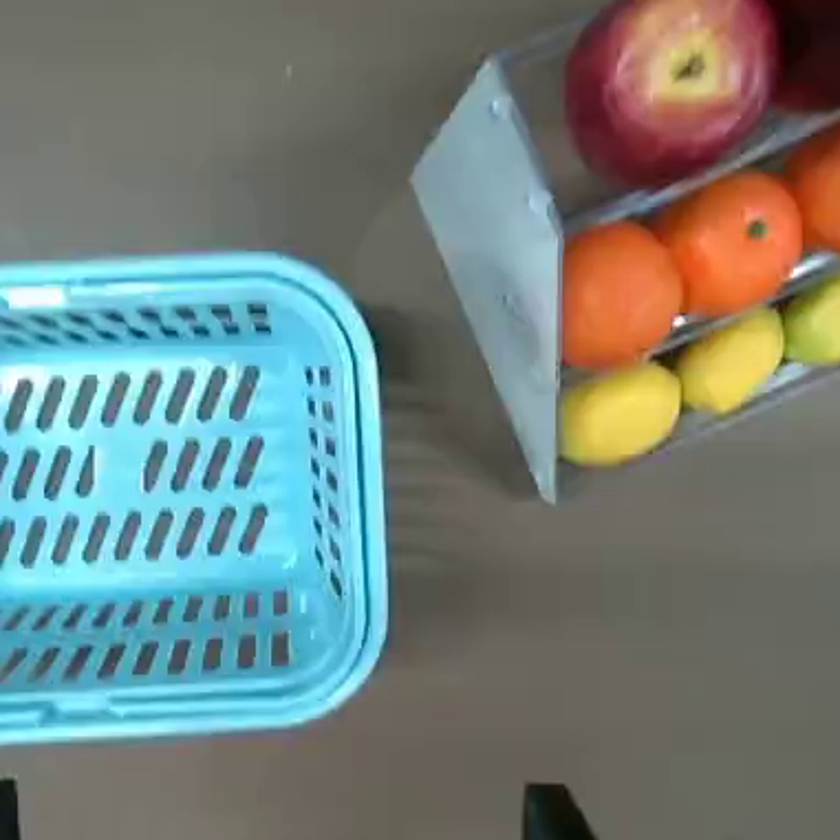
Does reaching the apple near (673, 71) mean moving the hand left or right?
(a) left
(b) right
(b) right
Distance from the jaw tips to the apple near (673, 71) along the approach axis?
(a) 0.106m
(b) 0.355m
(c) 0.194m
(c) 0.194m
